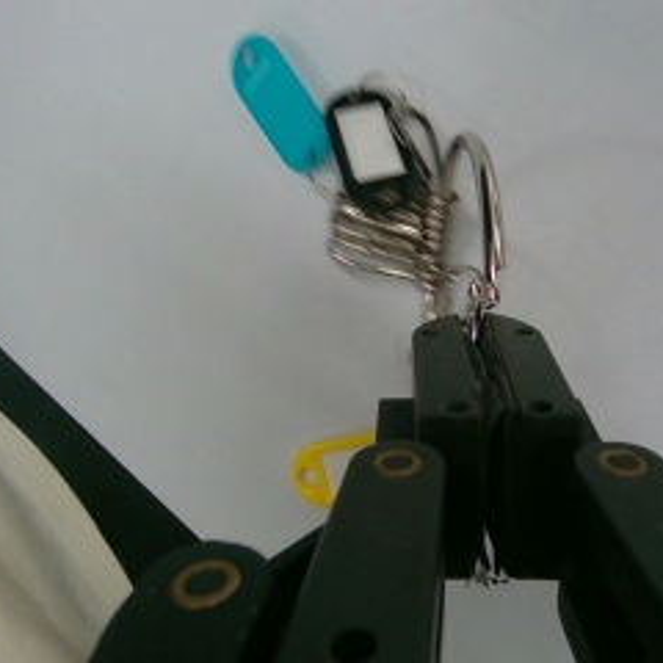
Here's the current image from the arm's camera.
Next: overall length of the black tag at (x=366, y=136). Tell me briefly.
About 3.6 centimeters.
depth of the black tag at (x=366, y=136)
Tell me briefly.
17.8 centimeters.
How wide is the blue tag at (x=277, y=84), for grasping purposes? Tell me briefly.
About 2.0 centimeters across.
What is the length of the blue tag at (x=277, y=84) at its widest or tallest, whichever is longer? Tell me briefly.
Roughly 4.8 centimeters.
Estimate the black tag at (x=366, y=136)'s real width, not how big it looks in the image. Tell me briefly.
Just about 2.2 centimeters.
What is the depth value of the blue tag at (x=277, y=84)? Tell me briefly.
It's 19.1 centimeters away.
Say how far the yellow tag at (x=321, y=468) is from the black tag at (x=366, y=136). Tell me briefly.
~10.9 centimeters
